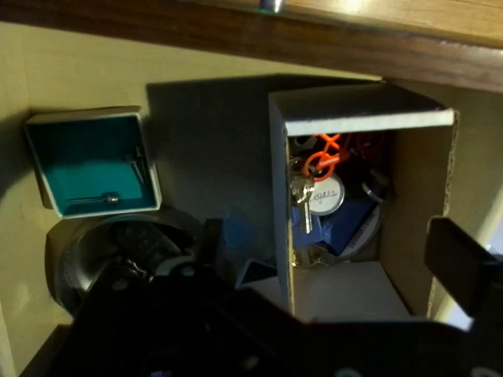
Q: Which one is deeper in the image, the drawer near 7,71 or the teal-lined little box near 95,165? Format: JSON
A: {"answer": "teal-lined little box"}
Q: Estimate the teal-lined little box near 95,165's real width, not how big it looks in the image. [cm] Format: JSON
A: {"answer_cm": 7}
